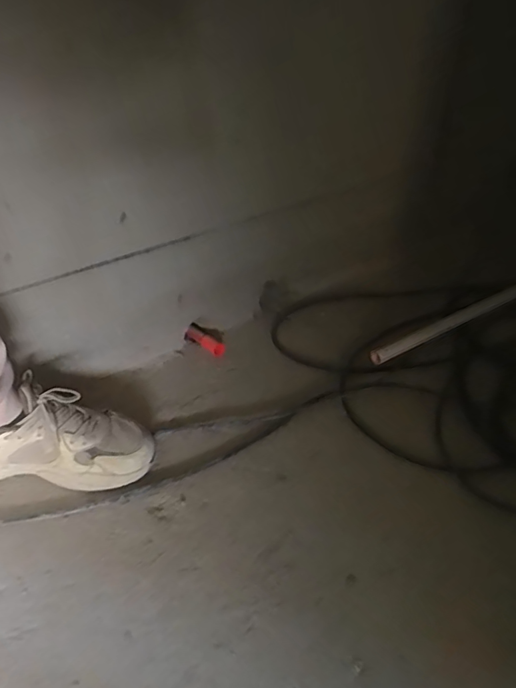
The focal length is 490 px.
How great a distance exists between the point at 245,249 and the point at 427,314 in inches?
18.52

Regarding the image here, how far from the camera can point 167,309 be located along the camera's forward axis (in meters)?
0.842

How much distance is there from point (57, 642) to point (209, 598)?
0.529 ft

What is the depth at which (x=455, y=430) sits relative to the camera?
2.303ft

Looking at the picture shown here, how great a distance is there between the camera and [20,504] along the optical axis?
2.094 ft

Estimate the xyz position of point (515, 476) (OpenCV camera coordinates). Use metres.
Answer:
(0.355, 0.182, 0.677)

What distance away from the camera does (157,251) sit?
0.765m

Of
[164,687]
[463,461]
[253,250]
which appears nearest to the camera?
[164,687]

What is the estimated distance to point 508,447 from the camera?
698 millimetres

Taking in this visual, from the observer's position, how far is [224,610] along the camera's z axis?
1.752 ft

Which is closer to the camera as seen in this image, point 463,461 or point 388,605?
point 388,605

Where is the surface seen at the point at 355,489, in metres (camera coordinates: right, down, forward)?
(0.133, 0.199, 0.671)

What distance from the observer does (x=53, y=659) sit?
0.496 meters

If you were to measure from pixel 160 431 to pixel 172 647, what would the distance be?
294 mm

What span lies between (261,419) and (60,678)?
1.294 feet

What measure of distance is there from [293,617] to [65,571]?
0.882 feet

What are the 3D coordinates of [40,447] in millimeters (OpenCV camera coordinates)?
(-274, 131, 619)

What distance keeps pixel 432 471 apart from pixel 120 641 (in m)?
0.445

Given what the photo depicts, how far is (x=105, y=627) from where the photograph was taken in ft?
1.716

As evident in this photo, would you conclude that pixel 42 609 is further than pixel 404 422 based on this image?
No

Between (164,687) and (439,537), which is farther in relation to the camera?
(439,537)

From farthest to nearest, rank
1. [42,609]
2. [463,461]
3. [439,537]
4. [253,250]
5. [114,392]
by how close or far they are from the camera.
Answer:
[253,250]
[114,392]
[463,461]
[439,537]
[42,609]

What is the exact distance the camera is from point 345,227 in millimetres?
1077
